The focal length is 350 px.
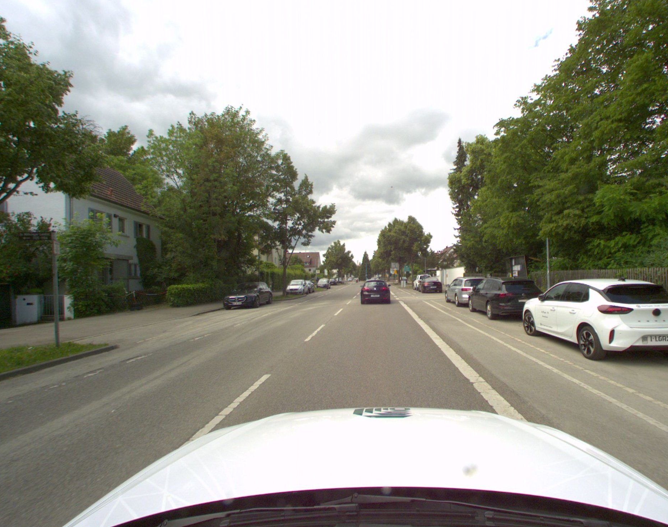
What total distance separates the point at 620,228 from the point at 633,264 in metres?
2.71

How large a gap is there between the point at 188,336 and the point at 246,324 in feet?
7.69

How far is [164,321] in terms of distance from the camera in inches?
612

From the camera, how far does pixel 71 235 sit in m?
18.2

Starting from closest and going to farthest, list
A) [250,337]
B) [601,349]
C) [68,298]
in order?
[601,349]
[250,337]
[68,298]

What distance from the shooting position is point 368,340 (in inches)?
327

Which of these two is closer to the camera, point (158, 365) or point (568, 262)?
point (158, 365)

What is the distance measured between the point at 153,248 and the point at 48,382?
24.7m

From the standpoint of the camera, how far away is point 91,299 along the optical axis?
62.1ft

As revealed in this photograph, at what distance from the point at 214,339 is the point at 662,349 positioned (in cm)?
993

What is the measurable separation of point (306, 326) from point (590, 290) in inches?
315

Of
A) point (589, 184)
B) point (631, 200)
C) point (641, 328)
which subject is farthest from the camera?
point (589, 184)

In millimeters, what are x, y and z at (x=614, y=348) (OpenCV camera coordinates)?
(4752, 1411, 5287)

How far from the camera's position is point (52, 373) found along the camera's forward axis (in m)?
6.90

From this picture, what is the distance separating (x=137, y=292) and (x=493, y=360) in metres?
22.5

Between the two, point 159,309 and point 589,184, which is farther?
point 159,309

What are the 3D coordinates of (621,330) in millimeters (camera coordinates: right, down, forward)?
(4821, 1104, 5233)

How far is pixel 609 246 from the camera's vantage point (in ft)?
40.4

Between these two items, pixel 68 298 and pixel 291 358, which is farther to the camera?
pixel 68 298

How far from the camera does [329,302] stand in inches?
868

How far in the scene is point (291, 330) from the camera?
10.6 m

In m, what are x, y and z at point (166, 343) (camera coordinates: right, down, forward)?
(-4.29, 2.08, 9.70)

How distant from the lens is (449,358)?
623 cm
